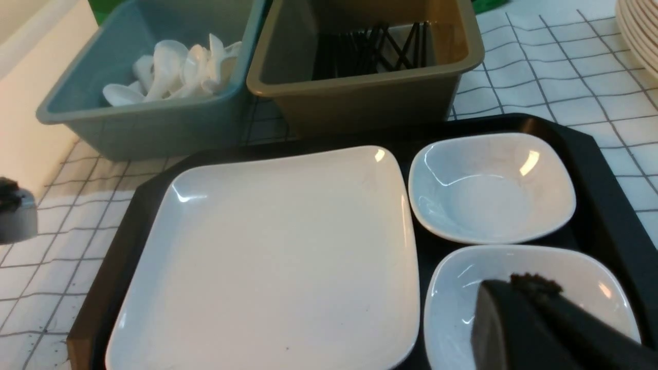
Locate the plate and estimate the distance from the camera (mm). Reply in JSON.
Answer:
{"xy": [277, 256], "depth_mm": 419}

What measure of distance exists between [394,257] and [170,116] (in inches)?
10.96

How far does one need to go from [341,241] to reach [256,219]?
0.092 meters

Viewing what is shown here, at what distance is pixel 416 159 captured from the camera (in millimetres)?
433

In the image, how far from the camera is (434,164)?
17.17 inches

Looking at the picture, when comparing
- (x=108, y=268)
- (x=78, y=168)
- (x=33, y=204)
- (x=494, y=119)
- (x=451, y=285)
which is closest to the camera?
(x=33, y=204)

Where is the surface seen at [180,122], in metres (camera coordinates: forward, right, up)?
(0.501, -0.169, 0.076)

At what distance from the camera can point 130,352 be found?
14.42 inches

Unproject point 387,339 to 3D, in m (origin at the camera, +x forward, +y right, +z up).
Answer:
(0.347, 0.037, -0.109)

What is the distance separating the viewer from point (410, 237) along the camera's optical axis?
1.280 ft

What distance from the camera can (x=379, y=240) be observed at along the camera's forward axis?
0.410 meters

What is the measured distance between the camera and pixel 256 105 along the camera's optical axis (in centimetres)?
61.7

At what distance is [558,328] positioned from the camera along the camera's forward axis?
0.088 meters

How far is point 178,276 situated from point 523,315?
0.381 metres

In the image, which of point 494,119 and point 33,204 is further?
point 494,119

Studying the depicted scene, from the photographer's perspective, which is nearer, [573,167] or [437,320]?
[437,320]

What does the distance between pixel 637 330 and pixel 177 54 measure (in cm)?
58.3

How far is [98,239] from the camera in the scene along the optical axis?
48.4 cm
